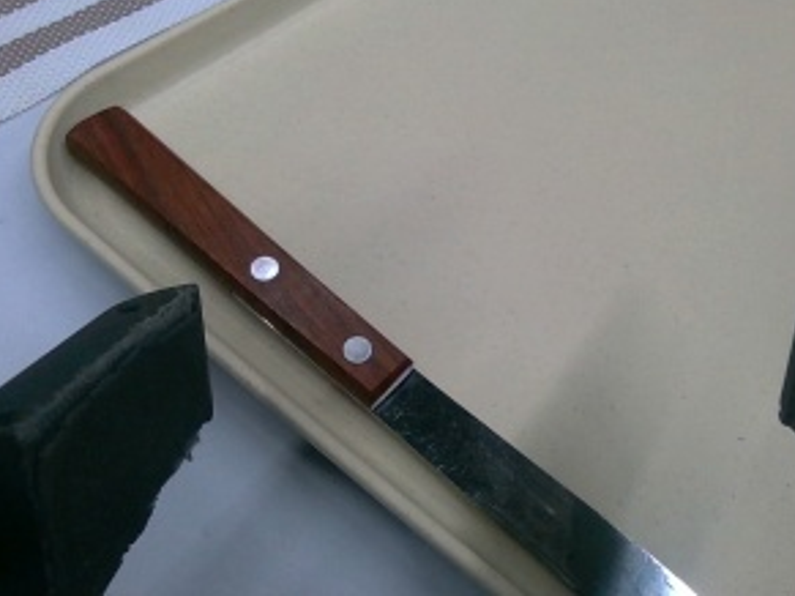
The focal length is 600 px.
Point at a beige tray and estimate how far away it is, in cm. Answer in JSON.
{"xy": [569, 140], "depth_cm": 17.9}
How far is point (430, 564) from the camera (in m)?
0.116
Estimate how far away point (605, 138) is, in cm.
18.2
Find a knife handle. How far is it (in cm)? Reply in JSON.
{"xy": [110, 140], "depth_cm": 14.0}
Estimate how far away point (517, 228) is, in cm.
15.9
